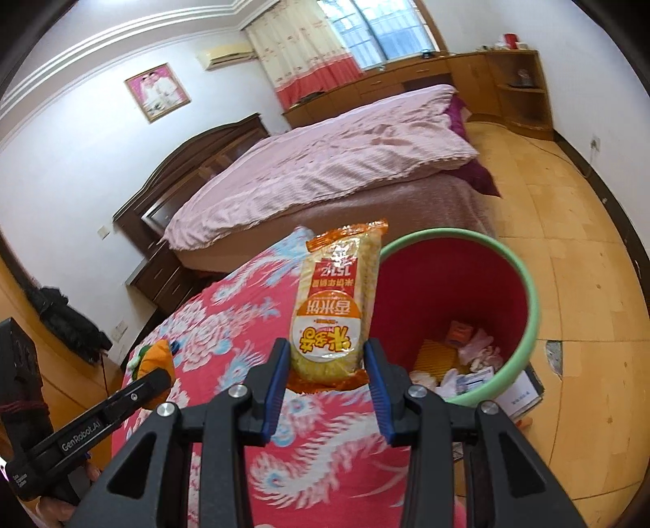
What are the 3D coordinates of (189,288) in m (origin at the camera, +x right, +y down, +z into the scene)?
(-1.071, 0.050, 1.753)

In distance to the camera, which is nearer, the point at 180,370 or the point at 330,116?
the point at 180,370

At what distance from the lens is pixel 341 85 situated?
2.37 meters

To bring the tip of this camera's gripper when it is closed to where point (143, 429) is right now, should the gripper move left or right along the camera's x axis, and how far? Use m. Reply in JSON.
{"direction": "left", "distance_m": 0.056}

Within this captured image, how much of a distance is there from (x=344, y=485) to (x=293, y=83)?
3763 millimetres

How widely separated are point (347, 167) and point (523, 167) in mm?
1331

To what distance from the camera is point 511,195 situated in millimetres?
1015

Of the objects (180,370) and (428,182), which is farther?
(428,182)

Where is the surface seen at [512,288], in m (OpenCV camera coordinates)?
(0.232, 0.008, 0.247)

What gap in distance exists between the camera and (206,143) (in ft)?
6.75

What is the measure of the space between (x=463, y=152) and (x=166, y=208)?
7.106 ft

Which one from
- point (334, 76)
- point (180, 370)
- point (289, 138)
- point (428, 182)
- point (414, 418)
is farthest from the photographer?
point (334, 76)

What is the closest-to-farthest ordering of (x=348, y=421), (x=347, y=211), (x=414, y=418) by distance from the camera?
1. (x=414, y=418)
2. (x=348, y=421)
3. (x=347, y=211)

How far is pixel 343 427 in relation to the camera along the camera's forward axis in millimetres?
186

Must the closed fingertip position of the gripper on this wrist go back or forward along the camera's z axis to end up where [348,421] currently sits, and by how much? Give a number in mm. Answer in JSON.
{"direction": "forward", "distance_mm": 58}

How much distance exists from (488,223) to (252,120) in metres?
2.92

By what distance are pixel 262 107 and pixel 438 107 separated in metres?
2.65

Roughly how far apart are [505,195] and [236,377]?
56.64 inches

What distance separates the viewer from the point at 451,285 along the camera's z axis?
14.10 inches

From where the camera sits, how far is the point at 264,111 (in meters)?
2.64

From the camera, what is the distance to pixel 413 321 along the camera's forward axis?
1.367ft

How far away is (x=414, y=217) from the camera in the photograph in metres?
0.65

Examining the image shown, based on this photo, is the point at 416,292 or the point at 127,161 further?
the point at 127,161

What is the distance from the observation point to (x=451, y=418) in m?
0.06

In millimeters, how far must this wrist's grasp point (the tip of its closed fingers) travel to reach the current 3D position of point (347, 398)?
101

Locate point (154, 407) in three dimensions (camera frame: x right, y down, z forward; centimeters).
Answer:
(-13.8, 10.0, 14.5)

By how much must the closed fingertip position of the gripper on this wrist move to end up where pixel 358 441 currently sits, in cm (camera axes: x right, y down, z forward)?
(2.5, 9.2, 4.1)
